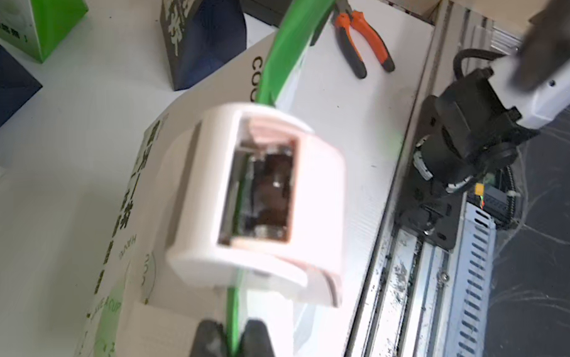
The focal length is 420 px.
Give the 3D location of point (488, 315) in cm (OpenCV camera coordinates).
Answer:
(21.1, 12.9, 50.6)

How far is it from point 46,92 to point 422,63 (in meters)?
0.52

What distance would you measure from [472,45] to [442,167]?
26.8 centimetres

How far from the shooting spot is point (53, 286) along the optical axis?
1.316 feet

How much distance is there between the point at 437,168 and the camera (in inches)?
20.65

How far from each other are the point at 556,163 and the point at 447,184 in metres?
0.19

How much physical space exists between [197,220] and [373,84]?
543mm

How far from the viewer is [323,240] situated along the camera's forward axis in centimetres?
9.8

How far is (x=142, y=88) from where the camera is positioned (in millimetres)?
505

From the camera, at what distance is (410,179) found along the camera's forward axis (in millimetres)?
539

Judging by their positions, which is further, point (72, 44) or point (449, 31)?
point (449, 31)

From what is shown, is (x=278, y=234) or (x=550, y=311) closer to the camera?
(x=278, y=234)

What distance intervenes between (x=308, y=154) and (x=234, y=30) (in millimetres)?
390

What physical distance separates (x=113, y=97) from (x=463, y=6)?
1.916 ft

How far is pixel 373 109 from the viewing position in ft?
1.91

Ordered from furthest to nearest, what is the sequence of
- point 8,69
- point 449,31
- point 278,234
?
point 449,31, point 8,69, point 278,234

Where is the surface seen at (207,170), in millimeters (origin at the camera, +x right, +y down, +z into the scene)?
(-18, -2, 95)

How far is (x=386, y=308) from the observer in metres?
0.48

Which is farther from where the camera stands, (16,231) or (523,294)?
(523,294)

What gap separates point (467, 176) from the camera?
523 mm

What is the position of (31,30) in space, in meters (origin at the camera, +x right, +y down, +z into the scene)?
(-0.292, -0.157, 0.434)

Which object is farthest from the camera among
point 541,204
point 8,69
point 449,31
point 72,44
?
point 449,31

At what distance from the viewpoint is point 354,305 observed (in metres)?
0.48
